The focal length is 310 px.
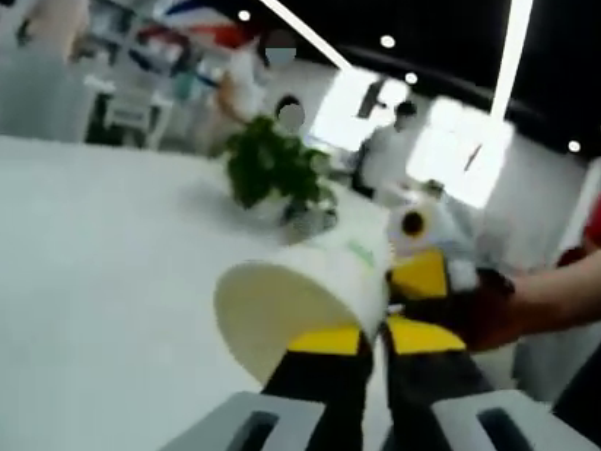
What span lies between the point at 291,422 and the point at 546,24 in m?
3.443

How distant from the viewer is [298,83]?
243.08 inches

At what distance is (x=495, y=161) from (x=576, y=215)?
174.5 cm

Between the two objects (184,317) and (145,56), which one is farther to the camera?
(145,56)

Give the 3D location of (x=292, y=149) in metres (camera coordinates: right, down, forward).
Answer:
(-0.026, -0.211, 0.858)

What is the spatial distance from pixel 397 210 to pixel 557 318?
231 millimetres

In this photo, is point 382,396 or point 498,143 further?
point 498,143

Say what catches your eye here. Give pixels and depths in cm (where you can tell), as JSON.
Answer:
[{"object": "table", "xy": [44, 311]}, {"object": "cup", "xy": [299, 304], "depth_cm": 10.5}]

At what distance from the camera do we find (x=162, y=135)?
101.35 inches

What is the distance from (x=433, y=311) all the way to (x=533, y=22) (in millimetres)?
3335

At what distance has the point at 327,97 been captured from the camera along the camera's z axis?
19.190 feet

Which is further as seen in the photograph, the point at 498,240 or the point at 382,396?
the point at 498,240

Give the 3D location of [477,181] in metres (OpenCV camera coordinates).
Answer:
(2.976, -0.702, 4.601)

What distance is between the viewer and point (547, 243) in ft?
13.186

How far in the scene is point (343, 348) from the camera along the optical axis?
0.092 meters

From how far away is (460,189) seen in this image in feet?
15.597

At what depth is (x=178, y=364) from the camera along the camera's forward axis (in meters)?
0.365

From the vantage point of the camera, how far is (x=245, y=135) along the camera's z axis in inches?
32.55
